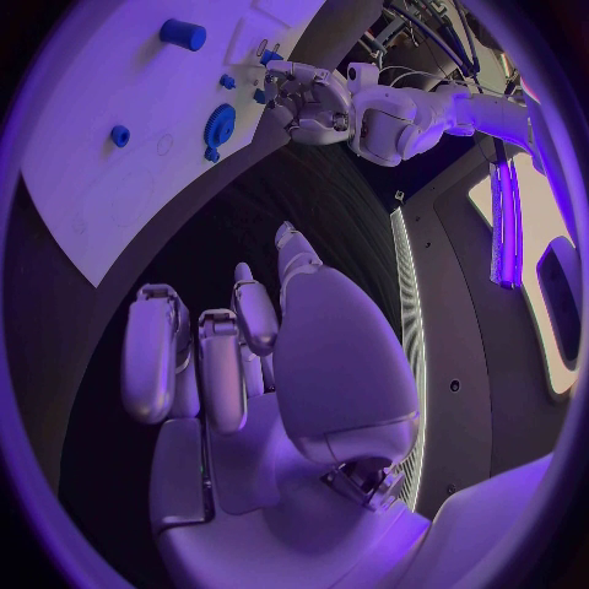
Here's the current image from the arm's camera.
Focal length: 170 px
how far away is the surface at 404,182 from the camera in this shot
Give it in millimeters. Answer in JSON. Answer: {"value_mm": 2302}
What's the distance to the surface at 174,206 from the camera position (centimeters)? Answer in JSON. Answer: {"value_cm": 25}
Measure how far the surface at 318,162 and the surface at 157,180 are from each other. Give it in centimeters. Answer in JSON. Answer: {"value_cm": 167}
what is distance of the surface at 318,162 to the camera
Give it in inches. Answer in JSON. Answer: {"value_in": 57}
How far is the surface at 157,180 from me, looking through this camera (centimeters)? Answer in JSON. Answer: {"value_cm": 15}
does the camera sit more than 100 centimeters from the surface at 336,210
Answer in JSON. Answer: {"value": true}
